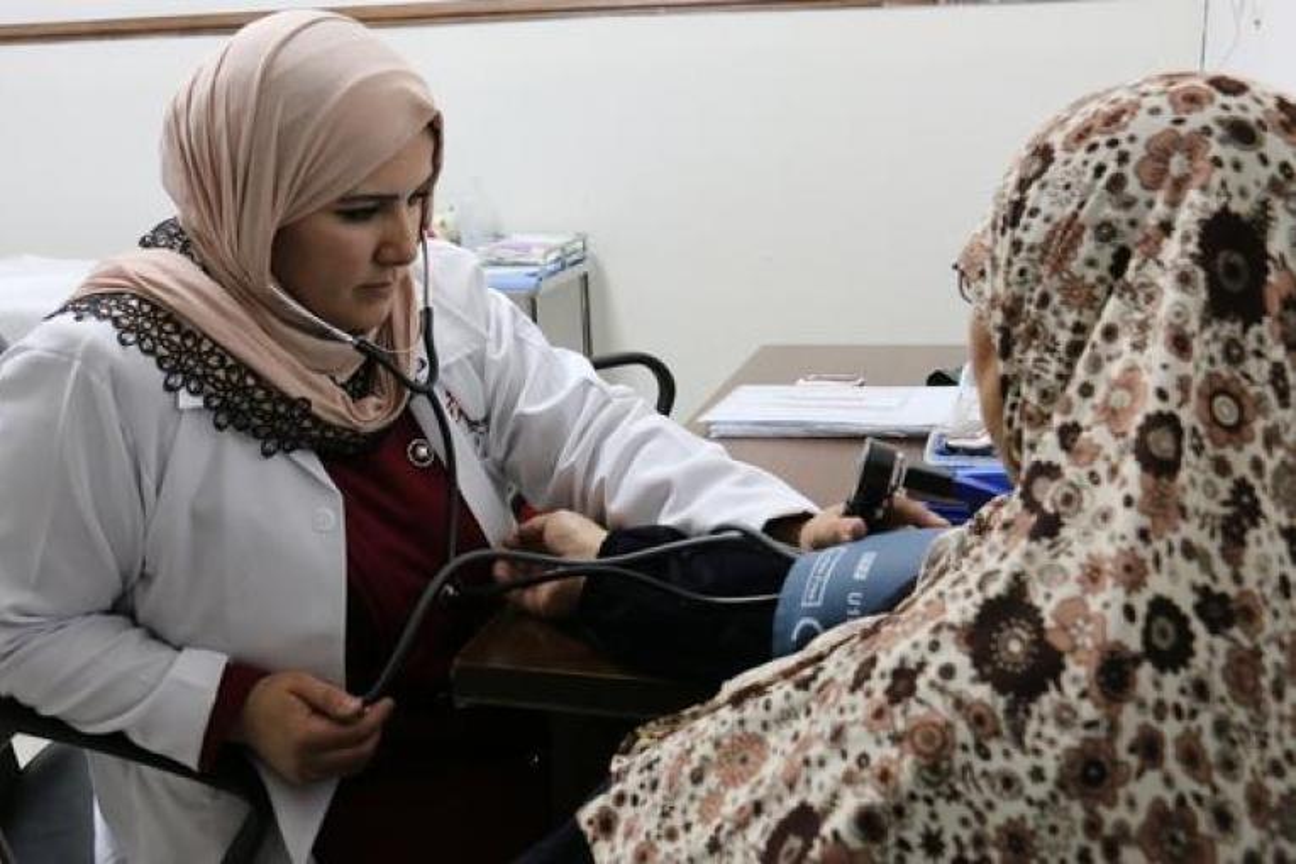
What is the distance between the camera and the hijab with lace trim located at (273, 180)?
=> Maybe 176 cm.
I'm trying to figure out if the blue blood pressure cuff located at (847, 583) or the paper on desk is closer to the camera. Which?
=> It looks like the blue blood pressure cuff is nearer.
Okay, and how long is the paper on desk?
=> It's about 29 cm long.
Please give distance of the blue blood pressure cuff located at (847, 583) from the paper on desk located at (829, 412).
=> Around 70 cm, point to point.
